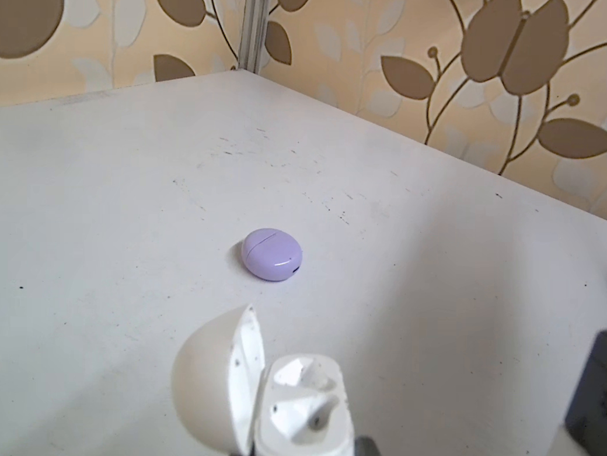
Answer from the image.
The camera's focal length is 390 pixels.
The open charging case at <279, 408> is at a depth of 7.8 cm.
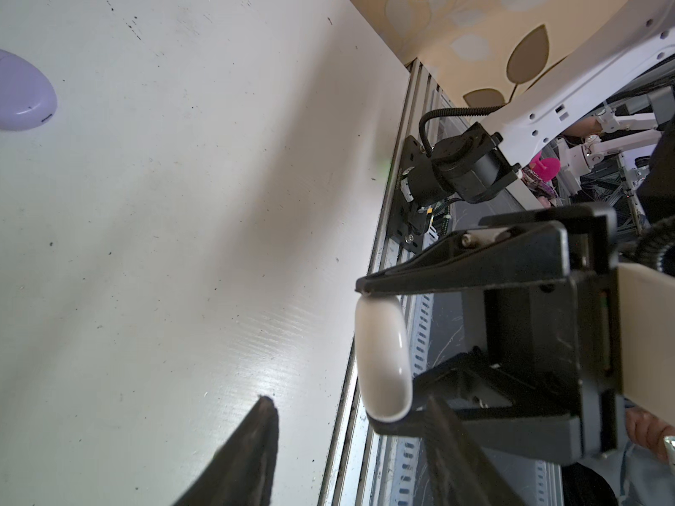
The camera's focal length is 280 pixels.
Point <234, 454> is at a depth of 7.1 cm.
